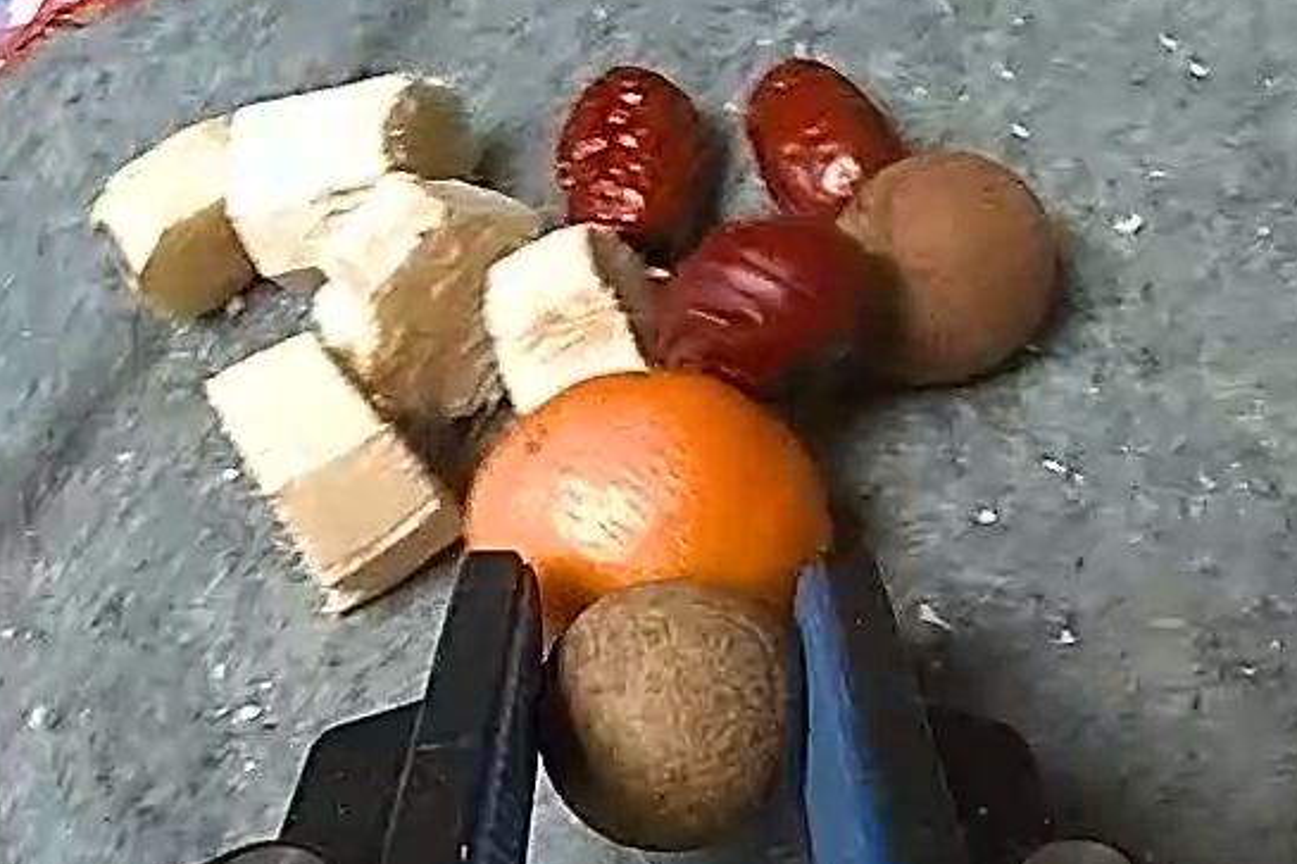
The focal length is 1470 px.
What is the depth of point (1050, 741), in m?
0.13
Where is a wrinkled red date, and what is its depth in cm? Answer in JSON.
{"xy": [631, 144], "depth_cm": 18.1}
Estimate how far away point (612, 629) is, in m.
0.11
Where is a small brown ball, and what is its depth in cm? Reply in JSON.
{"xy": [962, 241], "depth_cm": 14.7}
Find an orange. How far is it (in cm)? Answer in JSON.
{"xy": [631, 477], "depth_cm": 12.9}
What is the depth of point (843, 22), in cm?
20.1
